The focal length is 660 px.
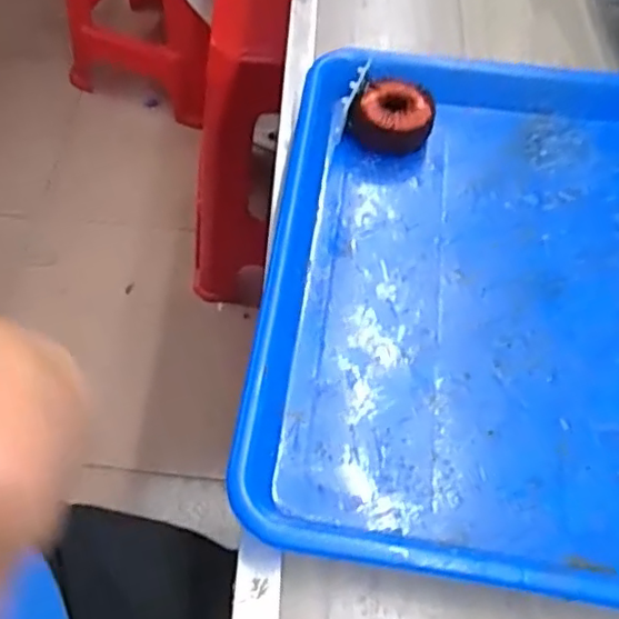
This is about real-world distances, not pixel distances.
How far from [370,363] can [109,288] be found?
3.202ft

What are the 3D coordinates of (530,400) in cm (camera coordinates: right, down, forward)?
(11.1, 4.7, 35.0)

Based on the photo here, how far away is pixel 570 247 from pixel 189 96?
1.205 meters

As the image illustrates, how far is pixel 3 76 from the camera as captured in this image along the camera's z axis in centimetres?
167.9

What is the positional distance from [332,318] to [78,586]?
0.210m

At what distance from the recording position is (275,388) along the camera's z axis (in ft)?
1.086

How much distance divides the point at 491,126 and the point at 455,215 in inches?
3.19

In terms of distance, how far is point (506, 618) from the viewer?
0.965 ft

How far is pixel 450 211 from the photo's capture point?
42.2 centimetres

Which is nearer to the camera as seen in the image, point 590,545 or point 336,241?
point 590,545

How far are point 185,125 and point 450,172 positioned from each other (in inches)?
46.83

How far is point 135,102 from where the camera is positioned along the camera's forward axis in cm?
151.6

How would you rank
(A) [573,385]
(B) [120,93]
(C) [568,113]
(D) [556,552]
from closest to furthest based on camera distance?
(D) [556,552]
(A) [573,385]
(C) [568,113]
(B) [120,93]

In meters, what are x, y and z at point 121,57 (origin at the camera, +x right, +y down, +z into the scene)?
(-0.422, -0.557, 1.465)

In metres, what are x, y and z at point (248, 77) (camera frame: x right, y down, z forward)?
(-0.087, -0.313, 0.912)

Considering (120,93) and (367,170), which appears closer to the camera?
(367,170)

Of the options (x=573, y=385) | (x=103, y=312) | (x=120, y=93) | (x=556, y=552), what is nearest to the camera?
(x=556, y=552)

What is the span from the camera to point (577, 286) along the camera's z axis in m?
0.392

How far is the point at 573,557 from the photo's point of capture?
303 mm

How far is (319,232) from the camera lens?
39.7cm

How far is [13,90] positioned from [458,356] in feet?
5.528

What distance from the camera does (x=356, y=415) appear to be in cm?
33.6

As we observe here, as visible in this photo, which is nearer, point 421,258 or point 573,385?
point 573,385
